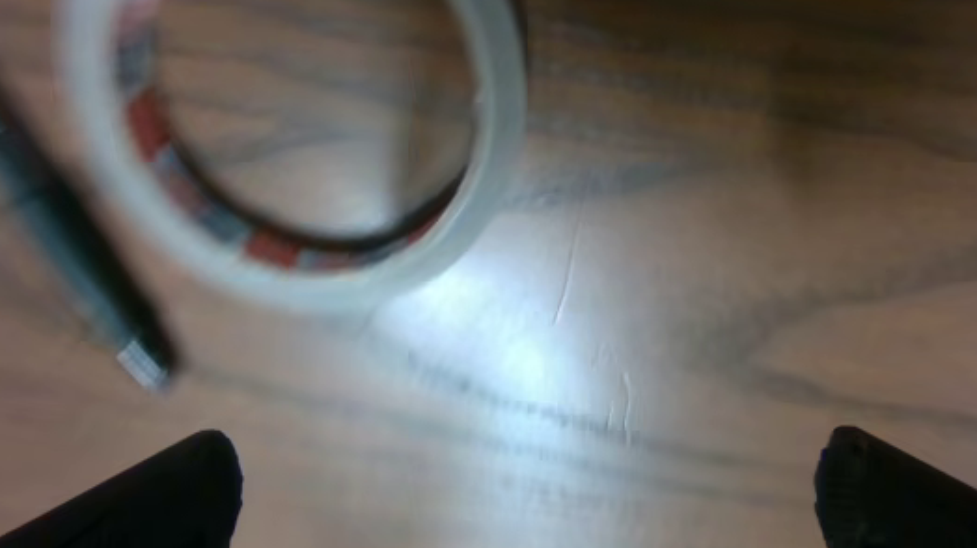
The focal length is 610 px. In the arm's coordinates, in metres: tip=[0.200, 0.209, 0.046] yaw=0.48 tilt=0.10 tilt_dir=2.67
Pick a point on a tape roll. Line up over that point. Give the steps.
Tape roll: pixel (293, 271)
Going straight down, the gripper lands at: (536, 316)
Offset right in the image ≈ -0.060 m
Offset up in the image ≈ 0.011 m
Image right, in the arm's axes = (cos(yaw), sin(yaw)) = (cos(0.48), sin(0.48)) = (0.887, 0.462)
Image up, in the arm's axes = (-sin(yaw), cos(yaw)) = (-0.462, 0.887)
Move = offset right * image right + offset up * image up = -0.060 * (0.887, 0.462) + 0.011 * (-0.462, 0.887) = (-0.058, -0.018) m
Goal = tip + move = (0.200, 0.209) + (-0.058, -0.018) = (0.142, 0.191) m
Length of the move = sqrt((-0.058)^2 + (-0.018)^2) = 0.061 m
Lined up before moving (within 0.02 m)? 0.061 >= 0.02, so no
